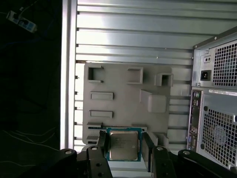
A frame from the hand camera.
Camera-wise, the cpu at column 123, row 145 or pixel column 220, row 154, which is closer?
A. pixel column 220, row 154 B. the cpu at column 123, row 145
B.
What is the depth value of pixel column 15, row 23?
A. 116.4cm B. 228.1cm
A.
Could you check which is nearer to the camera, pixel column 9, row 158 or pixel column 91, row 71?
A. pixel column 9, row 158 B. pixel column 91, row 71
B.
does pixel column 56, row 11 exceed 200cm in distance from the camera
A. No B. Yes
A.
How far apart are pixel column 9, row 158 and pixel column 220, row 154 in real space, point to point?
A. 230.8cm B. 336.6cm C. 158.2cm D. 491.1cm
C.
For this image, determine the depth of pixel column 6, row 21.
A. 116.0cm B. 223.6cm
A.
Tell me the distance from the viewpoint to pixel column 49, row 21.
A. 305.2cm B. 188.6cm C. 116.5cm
C.
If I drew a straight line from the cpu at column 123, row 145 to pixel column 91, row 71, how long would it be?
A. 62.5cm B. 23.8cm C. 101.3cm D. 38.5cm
B.
